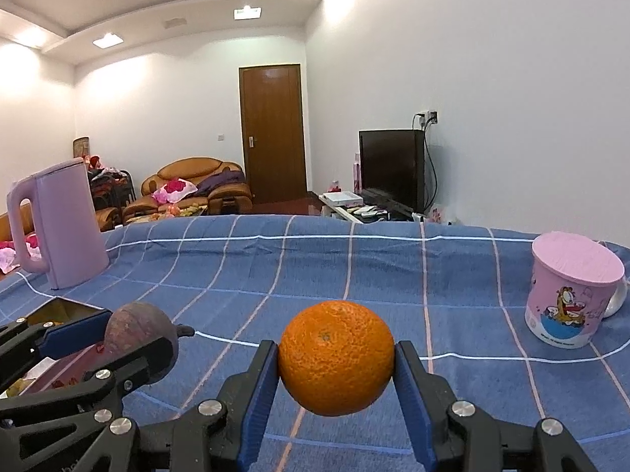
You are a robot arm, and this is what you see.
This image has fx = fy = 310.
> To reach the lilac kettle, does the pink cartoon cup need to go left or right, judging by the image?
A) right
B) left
B)
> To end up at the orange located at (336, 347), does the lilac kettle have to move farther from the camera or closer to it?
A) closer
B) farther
A)
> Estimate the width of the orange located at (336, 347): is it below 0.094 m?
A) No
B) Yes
B)
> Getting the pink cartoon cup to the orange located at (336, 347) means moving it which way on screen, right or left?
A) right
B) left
B)
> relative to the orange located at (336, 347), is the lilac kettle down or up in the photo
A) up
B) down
A)
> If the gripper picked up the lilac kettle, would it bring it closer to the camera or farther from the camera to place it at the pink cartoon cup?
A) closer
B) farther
A)
